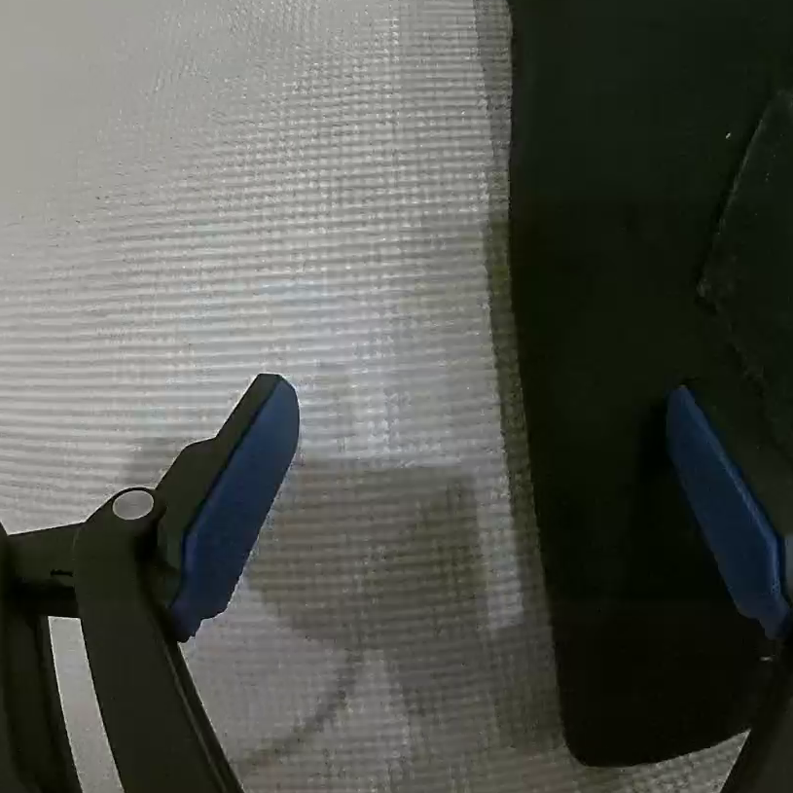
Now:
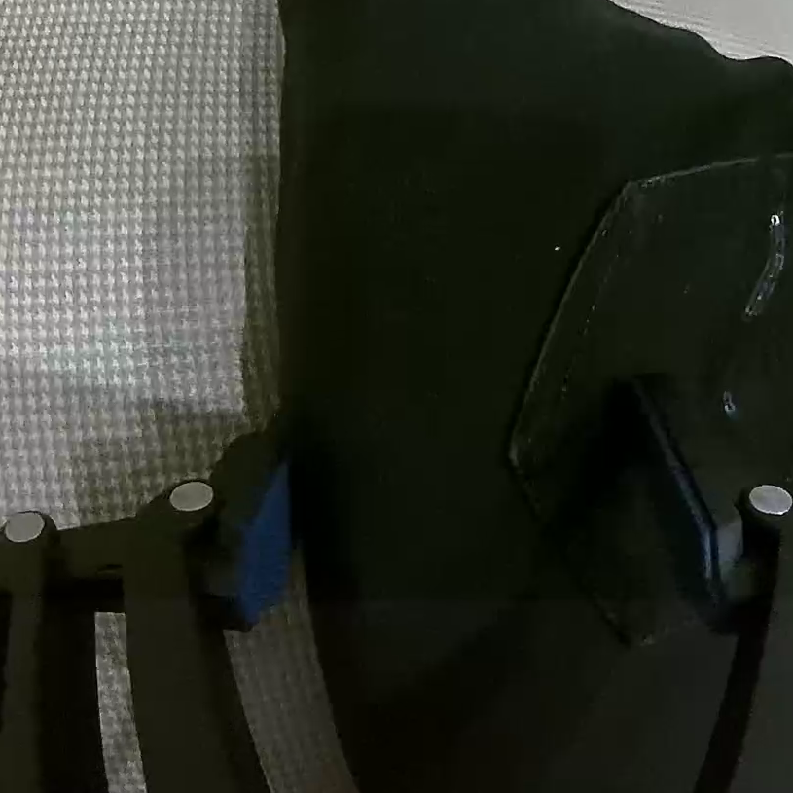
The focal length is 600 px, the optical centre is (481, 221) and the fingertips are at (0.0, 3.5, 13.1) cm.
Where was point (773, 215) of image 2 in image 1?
out of view
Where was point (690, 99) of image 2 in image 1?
out of view
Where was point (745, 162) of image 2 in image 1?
out of view
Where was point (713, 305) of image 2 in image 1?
out of view
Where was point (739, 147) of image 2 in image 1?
out of view
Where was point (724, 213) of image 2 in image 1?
out of view
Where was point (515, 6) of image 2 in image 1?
out of view
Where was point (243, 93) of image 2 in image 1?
[483, 64]
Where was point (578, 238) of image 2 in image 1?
[744, 129]
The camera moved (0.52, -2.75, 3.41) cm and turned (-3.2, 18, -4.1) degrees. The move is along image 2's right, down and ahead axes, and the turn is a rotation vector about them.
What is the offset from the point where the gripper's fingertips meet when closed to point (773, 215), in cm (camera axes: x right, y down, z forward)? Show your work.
Same point in image 1: out of view, so can't triangulate
Depth by eye ~ 13.6 cm
Right of the camera ~ 7.2 cm
Down from the camera ~ -0.2 cm
Offset = (right, down, depth) - fingertips = (7.2, -0.2, 13.6) - (0.0, 3.5, 13.1) = (7.2, -3.7, 0.5) cm
If I closed now, would that point be between the fingertips? no
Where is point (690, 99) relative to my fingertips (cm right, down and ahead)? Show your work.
Same point in image 1: out of view, so can't triangulate
Depth by eye ~ 13.2 cm
Right of the camera ~ 4.9 cm
Down from the camera ~ -2.9 cm
Offset = (right, down, depth) - fingertips = (4.9, -2.9, 13.2) - (0.0, 3.5, 13.1) = (4.9, -6.4, 0.1) cm
If I closed now, would that point be between the fingertips? no
